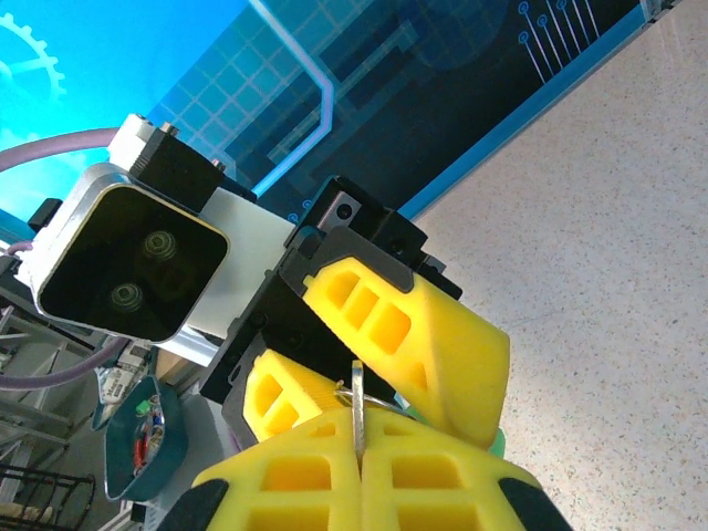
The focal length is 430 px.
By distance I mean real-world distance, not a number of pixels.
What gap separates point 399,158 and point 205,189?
0.667 metres

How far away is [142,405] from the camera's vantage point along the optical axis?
0.922 metres

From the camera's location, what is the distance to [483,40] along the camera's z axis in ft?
2.254

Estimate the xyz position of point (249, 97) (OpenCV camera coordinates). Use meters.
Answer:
(-0.159, -0.258, 0.647)

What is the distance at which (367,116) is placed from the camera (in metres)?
0.710

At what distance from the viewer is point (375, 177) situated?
0.779 meters

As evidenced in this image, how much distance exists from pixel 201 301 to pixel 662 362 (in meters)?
0.435

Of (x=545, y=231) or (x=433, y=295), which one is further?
(x=545, y=231)

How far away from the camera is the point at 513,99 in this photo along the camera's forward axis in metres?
0.760

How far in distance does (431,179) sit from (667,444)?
0.559 m

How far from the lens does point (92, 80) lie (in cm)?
58.4

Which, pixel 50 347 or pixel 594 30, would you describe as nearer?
pixel 594 30

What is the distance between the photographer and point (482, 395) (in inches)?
3.73

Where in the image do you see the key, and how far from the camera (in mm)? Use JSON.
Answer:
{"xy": [356, 412], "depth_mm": 76}

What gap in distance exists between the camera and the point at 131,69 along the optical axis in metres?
0.587

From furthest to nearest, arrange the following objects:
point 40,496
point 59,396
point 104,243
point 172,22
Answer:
point 59,396 > point 40,496 > point 172,22 > point 104,243

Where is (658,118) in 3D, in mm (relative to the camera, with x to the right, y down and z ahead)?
(395, -197, 558)

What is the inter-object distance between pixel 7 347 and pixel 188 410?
3.935 m
